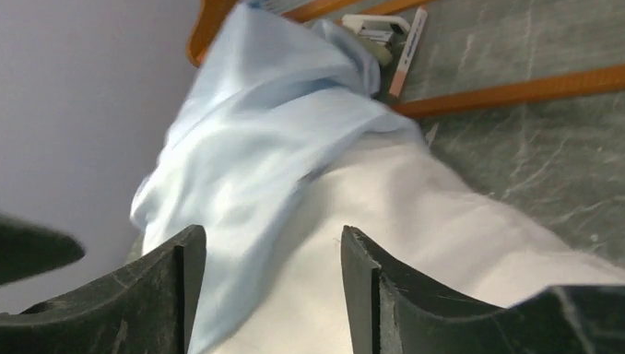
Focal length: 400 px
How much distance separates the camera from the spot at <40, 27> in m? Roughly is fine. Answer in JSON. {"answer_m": 0.60}
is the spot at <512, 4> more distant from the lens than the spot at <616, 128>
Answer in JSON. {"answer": true}
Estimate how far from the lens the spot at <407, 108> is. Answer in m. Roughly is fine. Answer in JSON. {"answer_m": 0.46}
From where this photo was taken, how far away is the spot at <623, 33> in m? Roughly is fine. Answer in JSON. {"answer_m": 0.36}
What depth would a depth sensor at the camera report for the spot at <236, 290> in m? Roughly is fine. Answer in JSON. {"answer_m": 0.24}
